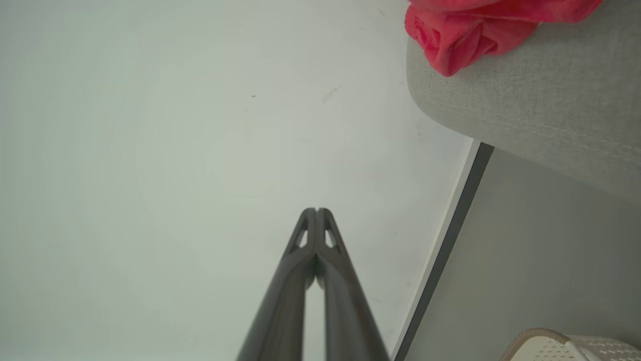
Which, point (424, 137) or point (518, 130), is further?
point (424, 137)

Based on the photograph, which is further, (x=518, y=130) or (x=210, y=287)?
(x=210, y=287)

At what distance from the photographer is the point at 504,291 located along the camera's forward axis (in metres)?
0.551

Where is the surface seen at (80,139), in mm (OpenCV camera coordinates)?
(-543, -141, 539)

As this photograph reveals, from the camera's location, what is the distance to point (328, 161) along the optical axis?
23.59 inches

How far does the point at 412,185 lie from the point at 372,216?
0.135m

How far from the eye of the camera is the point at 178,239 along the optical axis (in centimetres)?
67.4

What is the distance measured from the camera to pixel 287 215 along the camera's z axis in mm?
660

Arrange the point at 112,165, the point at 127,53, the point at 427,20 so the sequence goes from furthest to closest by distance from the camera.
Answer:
1. the point at 112,165
2. the point at 127,53
3. the point at 427,20

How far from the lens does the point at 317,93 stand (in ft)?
1.735

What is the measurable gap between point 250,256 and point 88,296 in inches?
21.49

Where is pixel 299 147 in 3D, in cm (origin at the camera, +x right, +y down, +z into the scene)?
(-4.2, -12.7, 58.0)

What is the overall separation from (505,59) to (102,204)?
832 millimetres

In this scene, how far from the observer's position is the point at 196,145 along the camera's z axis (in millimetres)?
563

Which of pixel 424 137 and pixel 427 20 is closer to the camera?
pixel 427 20

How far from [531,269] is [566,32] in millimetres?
524

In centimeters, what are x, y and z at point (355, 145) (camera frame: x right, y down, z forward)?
(9.3, -13.4, 58.4)

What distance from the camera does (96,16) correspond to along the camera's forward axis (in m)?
0.439

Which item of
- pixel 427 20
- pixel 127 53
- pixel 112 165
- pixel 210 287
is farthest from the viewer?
pixel 210 287

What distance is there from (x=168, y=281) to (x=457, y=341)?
883 millimetres

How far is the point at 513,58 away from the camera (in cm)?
17.7

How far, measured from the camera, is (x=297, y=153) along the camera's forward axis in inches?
23.02

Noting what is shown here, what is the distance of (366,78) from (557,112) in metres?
0.422
